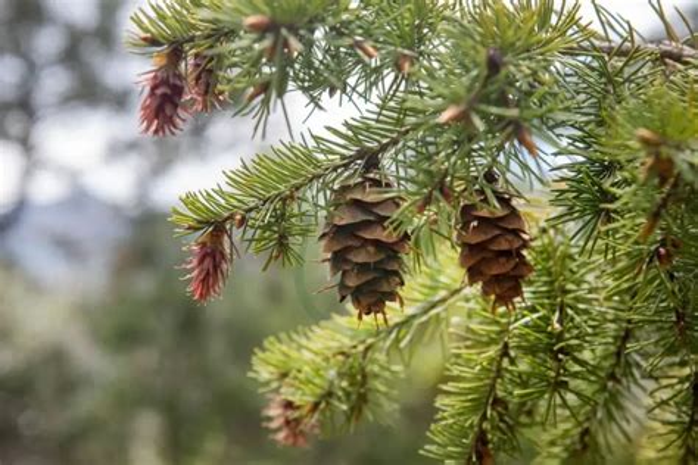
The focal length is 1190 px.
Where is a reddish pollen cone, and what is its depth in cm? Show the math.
Position in the image: (164, 96)
Endpoints: (159, 136), (170, 50)
Size in the image = sqrt((170 - 159)^2 + (136 - 50)^2) = 87 px
Physical size: about 3.7 cm
Depth = focal length * physical size / size in the image = 1190 * 3.7 / 87 = 50.6 cm
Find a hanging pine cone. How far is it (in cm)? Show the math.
Position in the image: (365, 245)
Endpoints: (360, 178), (371, 314)
Size in the image = sqrt((371 - 360)^2 + (314 - 178)^2) = 136 px
Physical size: about 5.6 cm
Depth = focal length * physical size / size in the image = 1190 * 5.6 / 136 = 49.0 cm
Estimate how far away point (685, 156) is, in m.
0.399
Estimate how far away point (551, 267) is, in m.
0.621
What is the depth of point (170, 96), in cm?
50.7
